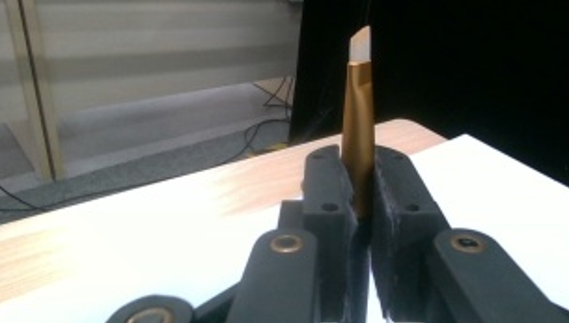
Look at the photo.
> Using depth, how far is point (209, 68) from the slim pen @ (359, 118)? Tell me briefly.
That's roughly 5.2 ft.
